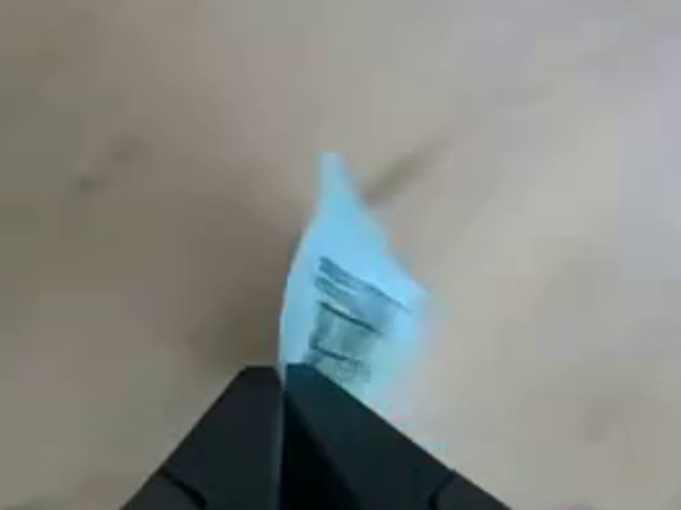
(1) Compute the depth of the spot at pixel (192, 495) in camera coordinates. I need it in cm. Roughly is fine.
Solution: 7
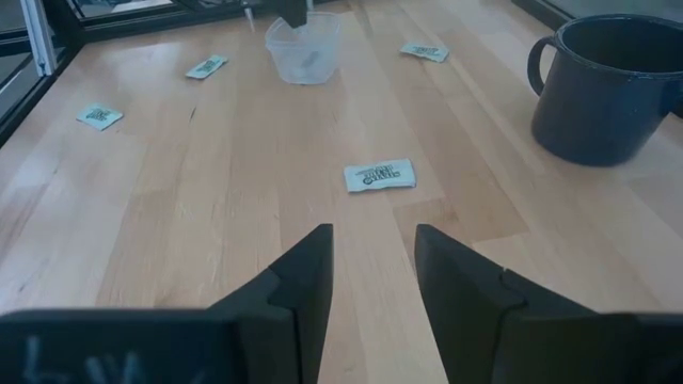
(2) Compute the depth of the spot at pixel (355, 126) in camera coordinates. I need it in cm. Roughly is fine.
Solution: 37
